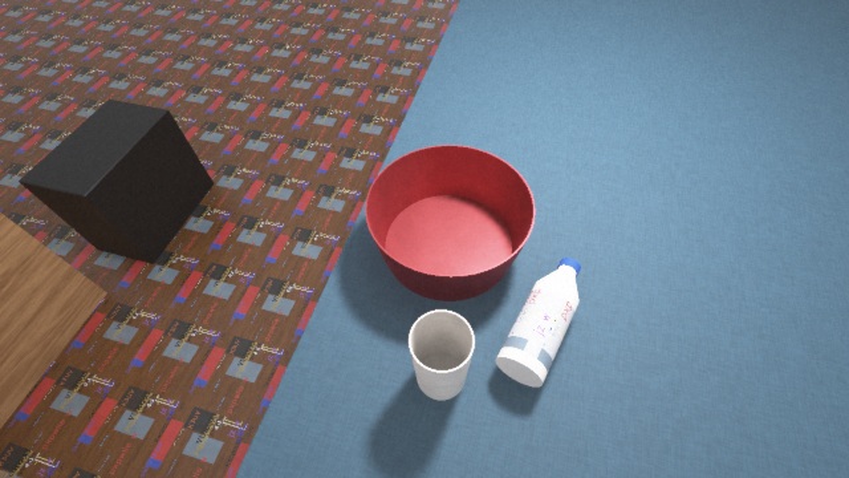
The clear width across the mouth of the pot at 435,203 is 23.6 cm.
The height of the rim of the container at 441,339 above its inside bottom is 12.0 cm.
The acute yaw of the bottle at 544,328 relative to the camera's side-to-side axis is 59°.
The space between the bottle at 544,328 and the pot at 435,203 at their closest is 4.2 cm.
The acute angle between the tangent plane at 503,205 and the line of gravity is 10°.
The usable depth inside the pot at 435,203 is 10.0 cm.
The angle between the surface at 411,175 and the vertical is 9°.
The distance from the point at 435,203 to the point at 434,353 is 26.8 cm.
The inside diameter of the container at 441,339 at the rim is 6.9 cm.
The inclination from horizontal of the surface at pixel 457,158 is 82°.
